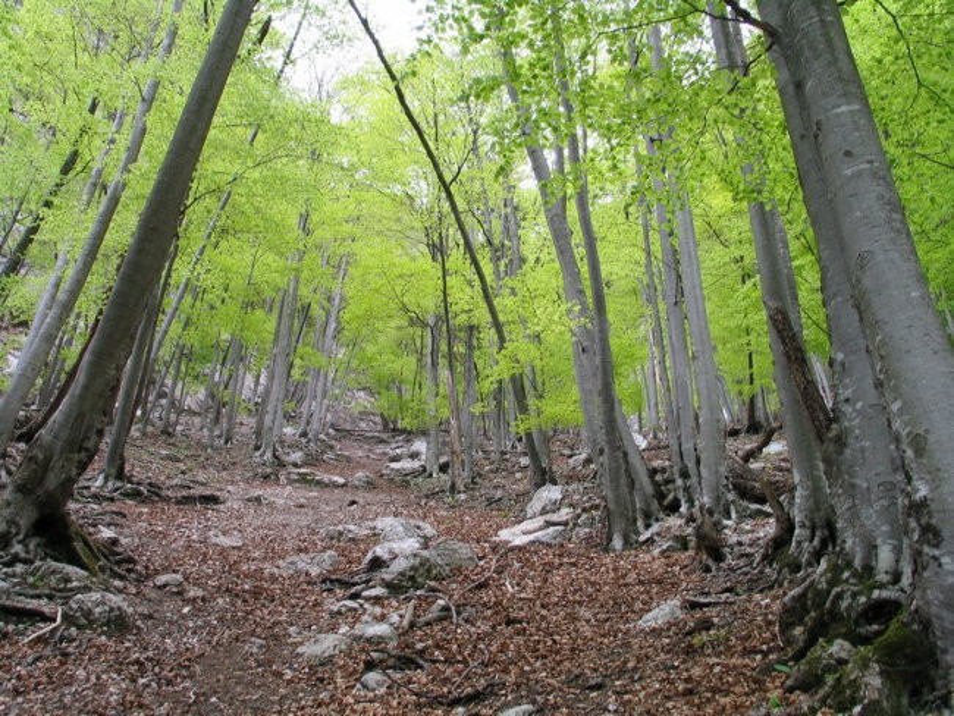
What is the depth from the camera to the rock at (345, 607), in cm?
627.9
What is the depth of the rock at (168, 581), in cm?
614.5
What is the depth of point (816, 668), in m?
2.980
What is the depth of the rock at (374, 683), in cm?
445.7
